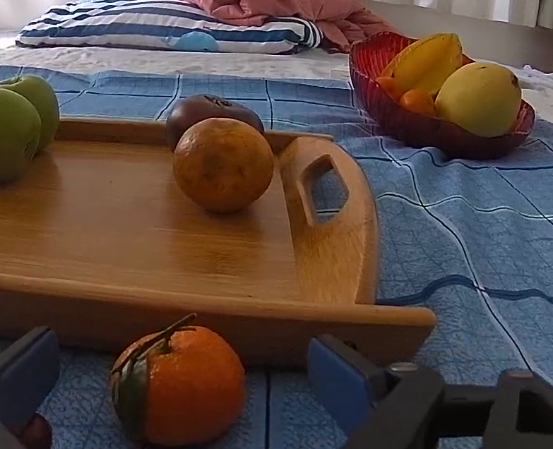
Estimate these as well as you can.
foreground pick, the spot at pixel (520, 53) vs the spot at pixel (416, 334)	spot at pixel (416, 334)
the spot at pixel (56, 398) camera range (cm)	15
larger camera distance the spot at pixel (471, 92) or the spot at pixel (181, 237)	spot at pixel (471, 92)
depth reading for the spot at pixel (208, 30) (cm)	110
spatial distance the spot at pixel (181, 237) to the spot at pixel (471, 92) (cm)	35
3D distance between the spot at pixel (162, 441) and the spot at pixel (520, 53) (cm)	196
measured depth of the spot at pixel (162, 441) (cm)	14
